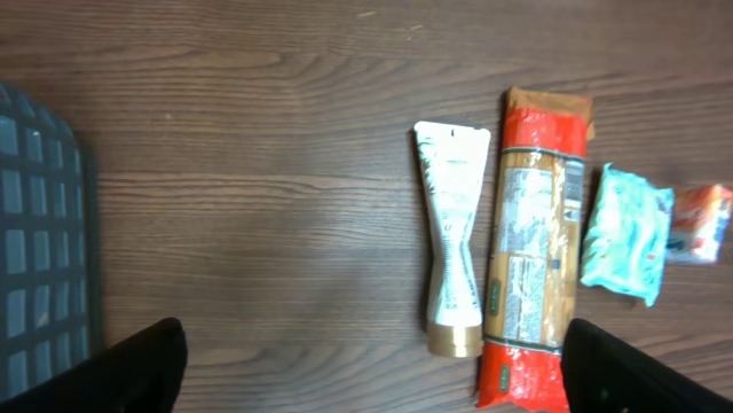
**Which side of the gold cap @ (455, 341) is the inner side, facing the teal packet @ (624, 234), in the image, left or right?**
right

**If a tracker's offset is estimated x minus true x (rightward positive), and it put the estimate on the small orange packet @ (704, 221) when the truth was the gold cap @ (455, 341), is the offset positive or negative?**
positive

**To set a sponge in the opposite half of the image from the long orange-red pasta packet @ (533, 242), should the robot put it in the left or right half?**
left

